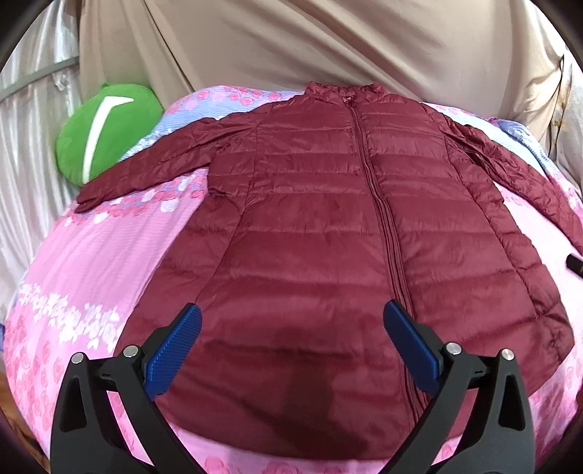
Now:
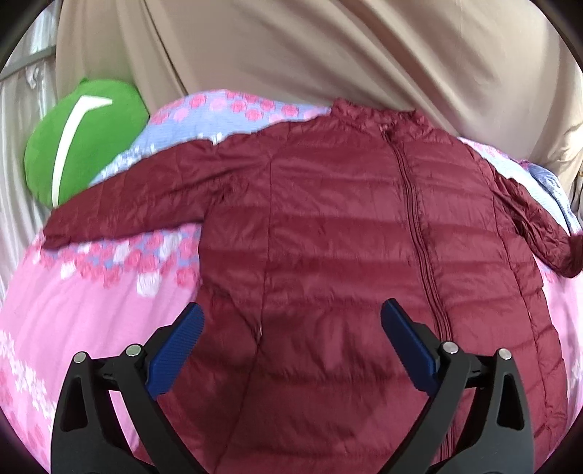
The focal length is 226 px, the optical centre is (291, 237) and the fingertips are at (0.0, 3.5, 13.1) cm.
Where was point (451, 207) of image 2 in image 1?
[398, 142]
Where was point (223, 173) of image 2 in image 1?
[224, 136]
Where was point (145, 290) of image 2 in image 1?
[167, 208]
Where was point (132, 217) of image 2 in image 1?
[158, 170]
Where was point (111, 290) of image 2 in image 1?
[140, 216]
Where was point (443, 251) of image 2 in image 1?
[389, 168]
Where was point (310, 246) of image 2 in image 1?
[281, 168]
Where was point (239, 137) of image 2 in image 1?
[236, 114]
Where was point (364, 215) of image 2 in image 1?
[323, 150]
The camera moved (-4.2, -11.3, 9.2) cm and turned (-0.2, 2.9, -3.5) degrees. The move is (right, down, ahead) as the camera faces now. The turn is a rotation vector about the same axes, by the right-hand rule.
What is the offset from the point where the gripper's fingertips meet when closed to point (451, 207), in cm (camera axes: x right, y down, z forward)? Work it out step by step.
In image 1: (398, 142)
Lens distortion: too large to triangulate
Estimated depth: about 25.6 cm
Right of the camera: about 22.5 cm
Down from the camera: about -4.3 cm
Offset = (right, down, depth) - fingertips = (22.5, -4.3, 25.6) - (0.0, 3.5, 13.1) = (22.5, -7.8, 12.5) cm
Would the fingertips close on that exact spot? no
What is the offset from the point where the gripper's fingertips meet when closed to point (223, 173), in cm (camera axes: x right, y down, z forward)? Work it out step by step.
In image 1: (224, 136)
Lens distortion: too large to triangulate
Estimated depth: about 26.7 cm
Right of the camera: about -8.5 cm
Down from the camera: about -8.1 cm
Offset = (right, down, depth) - fingertips = (-8.5, -8.1, 26.7) - (0.0, 3.5, 13.1) = (-8.5, -11.6, 13.6) cm
Would the fingertips close on that exact spot? no
